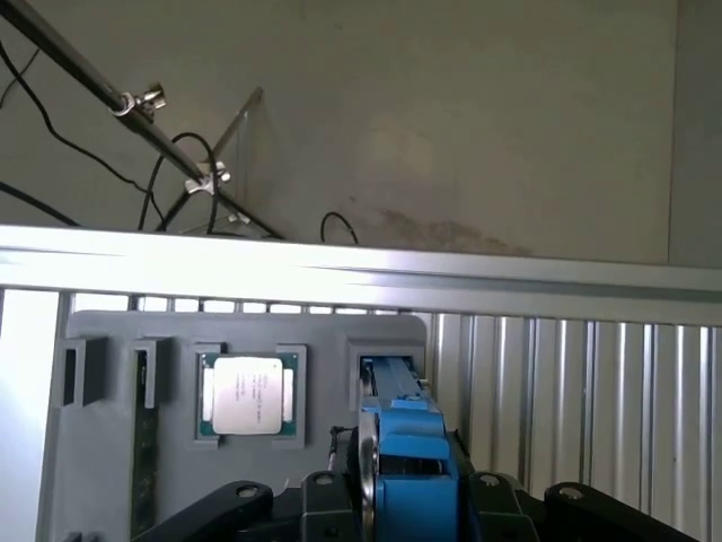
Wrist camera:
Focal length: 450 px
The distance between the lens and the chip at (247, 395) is 24.3 cm.
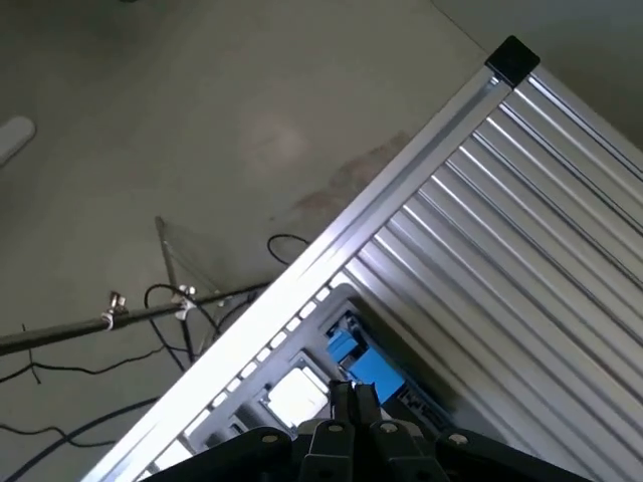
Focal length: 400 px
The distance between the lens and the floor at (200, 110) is 127.0 cm.
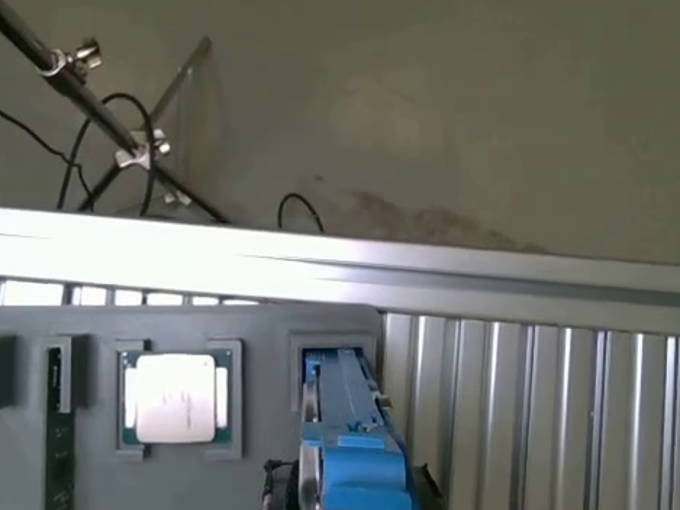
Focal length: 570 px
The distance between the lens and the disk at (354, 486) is 10.4 cm.
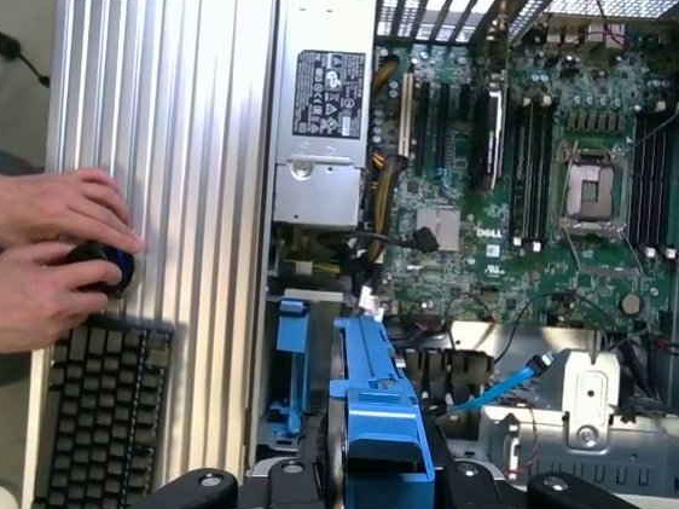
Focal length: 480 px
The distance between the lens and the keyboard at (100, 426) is 49.4 cm.
